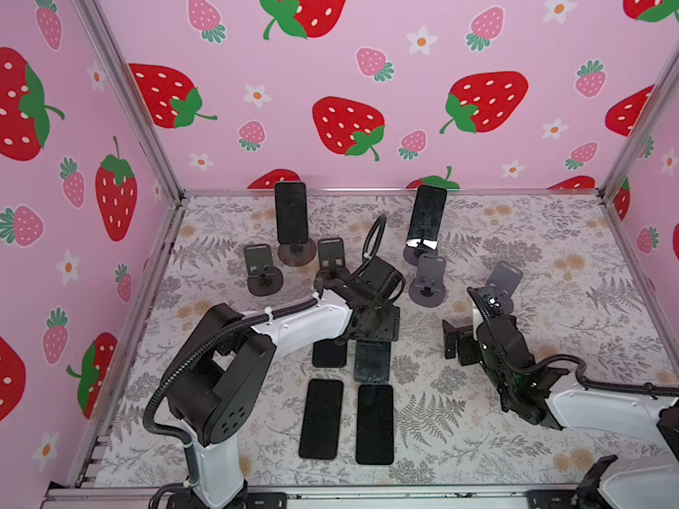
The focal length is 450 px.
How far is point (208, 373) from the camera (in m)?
0.511
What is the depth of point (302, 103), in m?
1.072
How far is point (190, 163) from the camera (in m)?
1.191
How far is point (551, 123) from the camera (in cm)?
111.0
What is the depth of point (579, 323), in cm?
98.6
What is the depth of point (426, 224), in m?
1.030
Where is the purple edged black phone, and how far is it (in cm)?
(319, 436), 83.2 cm
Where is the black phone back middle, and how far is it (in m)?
(292, 228), 1.023 m
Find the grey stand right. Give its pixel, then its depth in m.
(503, 280), 0.951 m
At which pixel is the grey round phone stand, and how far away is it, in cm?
(264, 280), 105.5 cm
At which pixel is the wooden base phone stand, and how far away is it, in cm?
(290, 254), 110.1 cm
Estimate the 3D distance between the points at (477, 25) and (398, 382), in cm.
74.3
